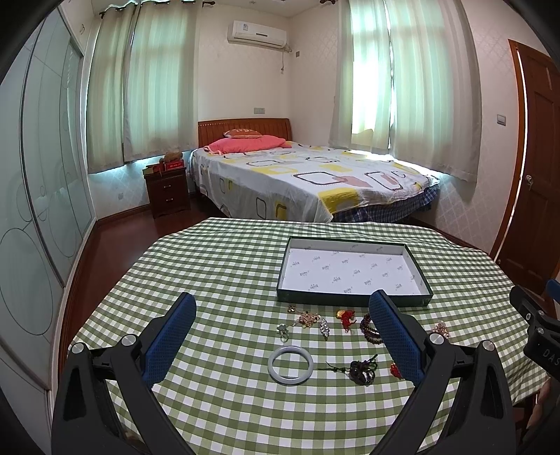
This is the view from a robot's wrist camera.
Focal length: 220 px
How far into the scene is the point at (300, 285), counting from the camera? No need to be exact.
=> 45 cm.
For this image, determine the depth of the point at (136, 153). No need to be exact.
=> 180 cm.
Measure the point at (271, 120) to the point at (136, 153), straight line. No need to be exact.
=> 182 cm.
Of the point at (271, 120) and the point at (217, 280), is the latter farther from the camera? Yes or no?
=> No.
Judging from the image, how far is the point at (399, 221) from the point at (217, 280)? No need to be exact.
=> 122 cm.
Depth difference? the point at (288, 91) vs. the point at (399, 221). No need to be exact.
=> 141 cm.
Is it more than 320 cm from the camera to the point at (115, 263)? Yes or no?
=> No.
